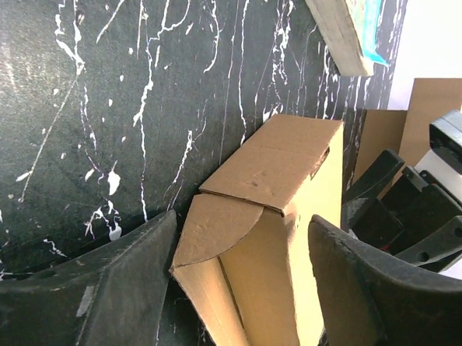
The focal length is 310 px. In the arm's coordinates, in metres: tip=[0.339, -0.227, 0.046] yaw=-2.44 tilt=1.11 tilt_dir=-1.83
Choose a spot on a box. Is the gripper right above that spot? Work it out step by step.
Box: at (243, 268)
Where the gripper would land: (191, 207)
Gap right in the picture ≈ 0.020 m
Gap up in the picture ≈ -0.044 m
Picture right, in the arm's axes = (cos(yaw), sin(yaw)) = (cos(-2.44), sin(-2.44)) = (-0.764, -0.645)
Picture up, in the arm's axes = (-sin(yaw), cos(yaw)) = (0.645, -0.764)
Move = gap right · picture right + gap up · picture up = 0.020 · (-0.764, -0.645) + (-0.044) · (0.645, -0.764) = (-0.044, 0.021) m
Target = tip + move = (0.339, -0.227) + (-0.044, 0.021) = (0.295, -0.206) m
Length of the move = √((-0.044)² + 0.021²) = 0.049 m
Lined up (within 0.02 m)? 0.049 ≥ 0.02, so no
